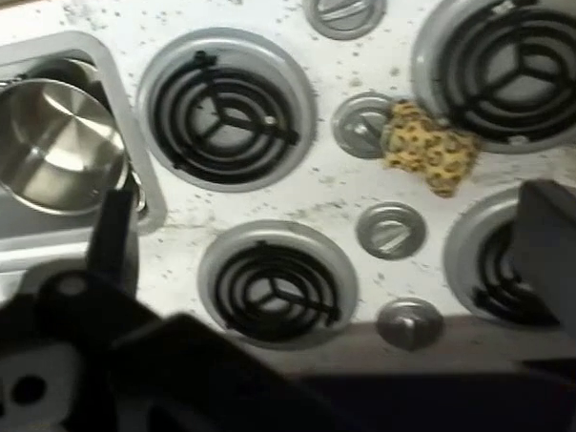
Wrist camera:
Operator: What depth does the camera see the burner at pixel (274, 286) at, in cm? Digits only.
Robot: 60.1
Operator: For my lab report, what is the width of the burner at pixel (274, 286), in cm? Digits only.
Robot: 10.6
